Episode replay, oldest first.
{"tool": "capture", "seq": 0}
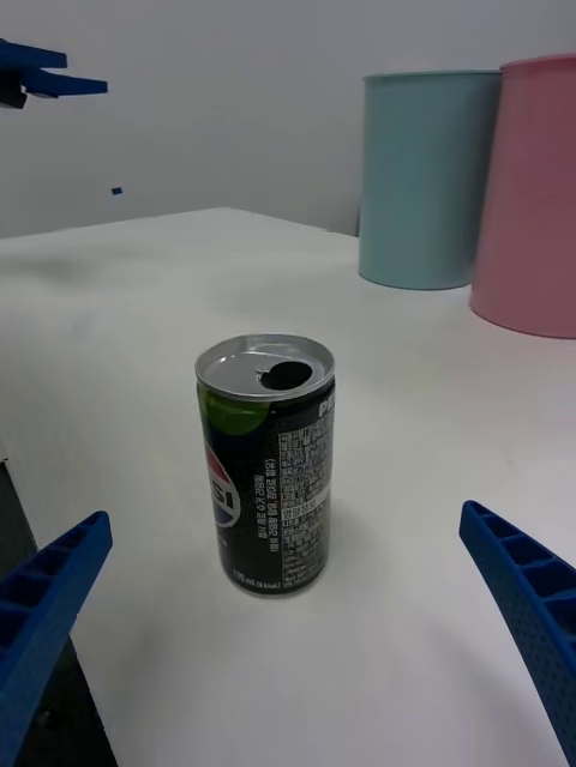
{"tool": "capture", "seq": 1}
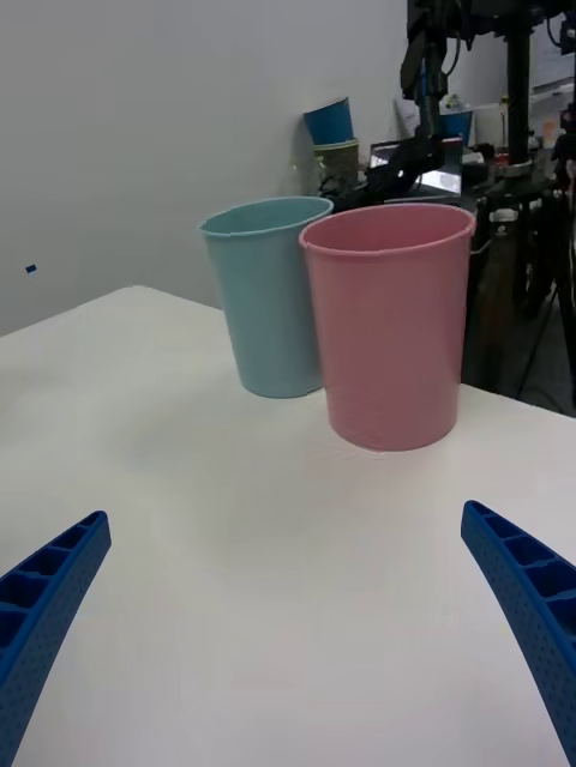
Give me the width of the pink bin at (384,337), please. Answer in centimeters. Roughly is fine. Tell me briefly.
Maybe 15 centimeters.
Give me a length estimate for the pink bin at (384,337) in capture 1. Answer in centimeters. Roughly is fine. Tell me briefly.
I'd guess 27 centimeters.
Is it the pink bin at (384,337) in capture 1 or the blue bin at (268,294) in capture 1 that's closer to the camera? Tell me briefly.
The pink bin sits closer.
